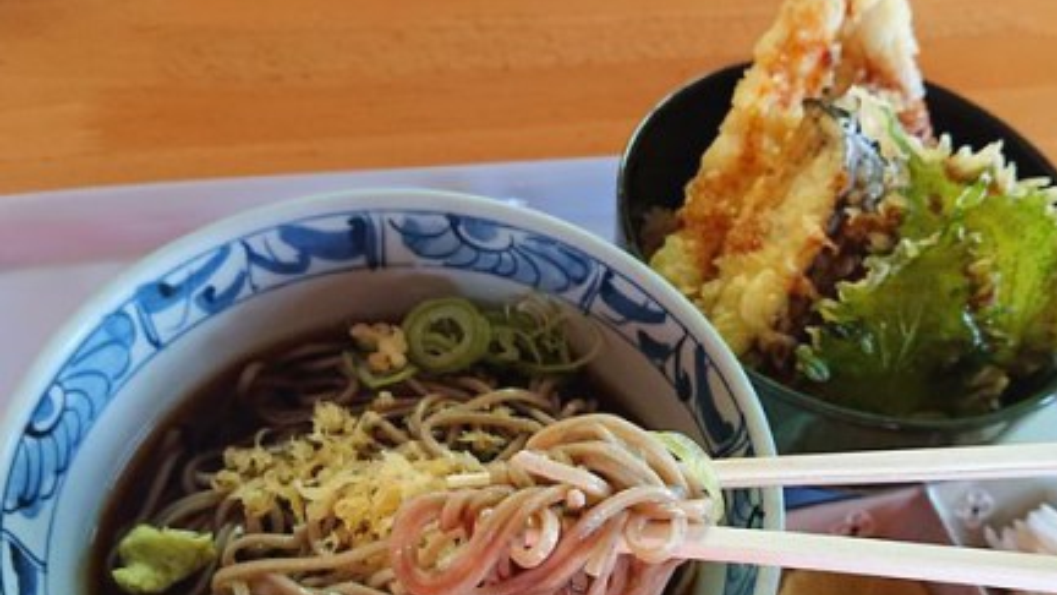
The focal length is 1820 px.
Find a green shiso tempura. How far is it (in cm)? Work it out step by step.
Position in the image: (950, 282)
Endpoints: (874, 412), (1014, 167)
Span in the image = √((1014 - 874)² + (412 - 167)²) = 282 px
Real span ≈ 7.5 cm
Depth = focal length × real span / span in the image = 1820 × 7.5 / 282 = 48.4 cm
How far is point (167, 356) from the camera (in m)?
0.439
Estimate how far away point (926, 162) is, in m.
0.490
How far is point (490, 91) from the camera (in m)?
0.594
